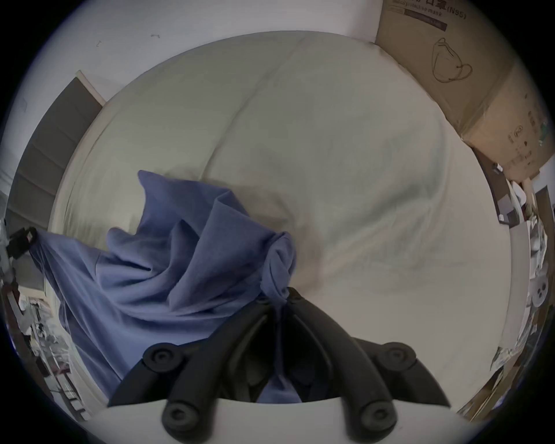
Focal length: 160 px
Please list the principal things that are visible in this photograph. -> A blue cloth, a pale covered surface, a black gripper, a cardboard box, a grey padded panel and assorted clutter are visible.
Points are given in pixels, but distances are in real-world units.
How far is the spot at pixel (214, 177) located from the spot at pixel (189, 120)? -> 11.8 centimeters
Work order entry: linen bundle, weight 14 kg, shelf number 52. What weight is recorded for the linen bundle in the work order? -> 14 kg
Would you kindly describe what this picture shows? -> The picture shows a black robotic gripper at a crumpled piece of fabric on a pale, cloth-covered surface, with a cardboard box and miscellaneous items around the edges.
How much distance lies between the shirt seen at (210, 255) and the spot at pixel (238, 295), point to point? -> 4.0 centimeters
From this vantage point, how far off is the shirt seen at (210, 255)? -> 11.2 centimeters
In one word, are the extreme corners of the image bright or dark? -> Dark
